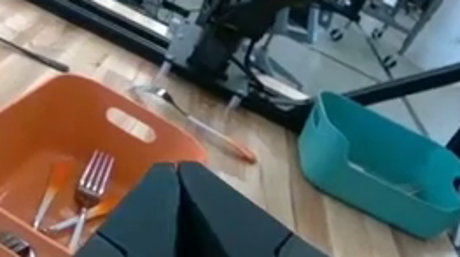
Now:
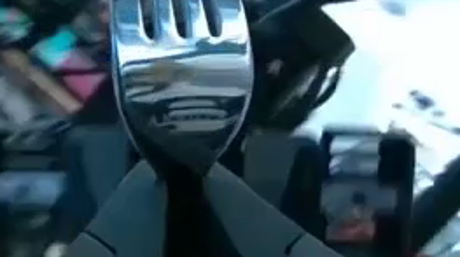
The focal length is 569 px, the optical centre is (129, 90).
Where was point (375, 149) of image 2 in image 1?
moved
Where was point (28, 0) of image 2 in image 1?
out of view
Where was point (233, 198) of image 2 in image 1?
on the gripper
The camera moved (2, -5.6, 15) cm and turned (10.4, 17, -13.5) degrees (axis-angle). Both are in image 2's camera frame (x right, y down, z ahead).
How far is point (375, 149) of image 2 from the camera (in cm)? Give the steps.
Same point in image 1: it moved, so can't triangulate
Depth by eye: about 24.2 cm
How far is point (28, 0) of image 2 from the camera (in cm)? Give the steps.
Same point in image 1: out of view, so can't triangulate
Depth by eye: about 171.6 cm
